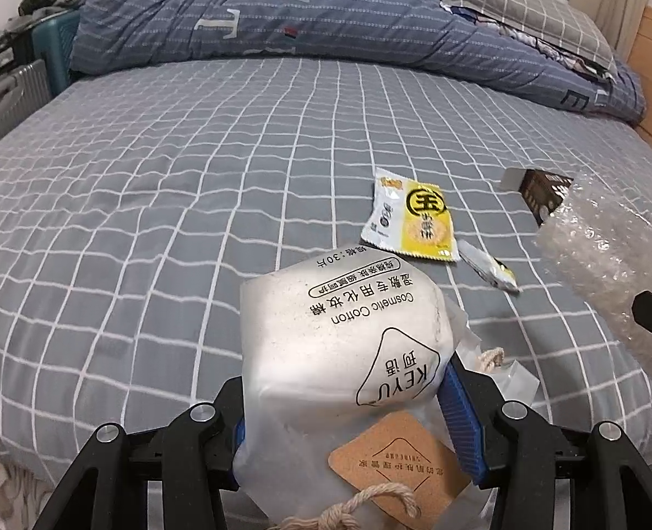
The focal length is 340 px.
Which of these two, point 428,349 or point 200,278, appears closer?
point 428,349

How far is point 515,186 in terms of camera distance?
37.0 cm

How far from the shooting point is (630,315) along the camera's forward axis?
0.399 feet

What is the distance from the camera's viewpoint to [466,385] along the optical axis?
8.4cm

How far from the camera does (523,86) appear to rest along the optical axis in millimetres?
769

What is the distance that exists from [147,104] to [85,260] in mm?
445

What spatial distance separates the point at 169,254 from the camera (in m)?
0.263

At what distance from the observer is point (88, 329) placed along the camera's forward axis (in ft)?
0.702

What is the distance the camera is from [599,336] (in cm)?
23.1

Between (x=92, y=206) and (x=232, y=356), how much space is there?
256 mm

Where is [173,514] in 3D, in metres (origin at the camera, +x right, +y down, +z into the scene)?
(-0.030, 0.046, 0.046)

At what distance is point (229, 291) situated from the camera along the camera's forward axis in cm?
24.5

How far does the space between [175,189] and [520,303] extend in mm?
360

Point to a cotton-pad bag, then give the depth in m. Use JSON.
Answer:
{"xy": [343, 336], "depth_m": 0.086}

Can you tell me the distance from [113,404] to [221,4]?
94.8 cm

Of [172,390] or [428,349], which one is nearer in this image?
[428,349]

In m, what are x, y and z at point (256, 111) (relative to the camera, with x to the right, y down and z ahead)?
(-0.117, -0.250, 0.507)

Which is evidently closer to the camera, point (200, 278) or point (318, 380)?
point (318, 380)
